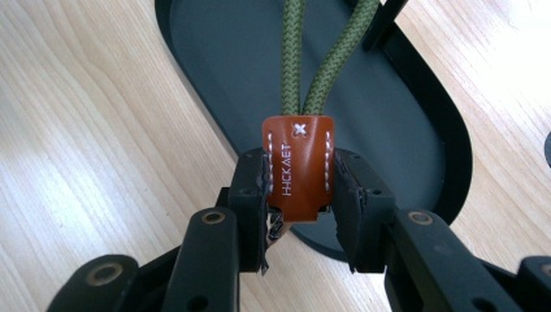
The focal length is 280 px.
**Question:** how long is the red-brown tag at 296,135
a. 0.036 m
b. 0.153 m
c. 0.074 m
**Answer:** a

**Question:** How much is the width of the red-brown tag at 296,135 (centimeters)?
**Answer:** 2.1 cm

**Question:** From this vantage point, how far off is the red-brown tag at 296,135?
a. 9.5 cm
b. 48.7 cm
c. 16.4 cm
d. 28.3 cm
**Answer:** a

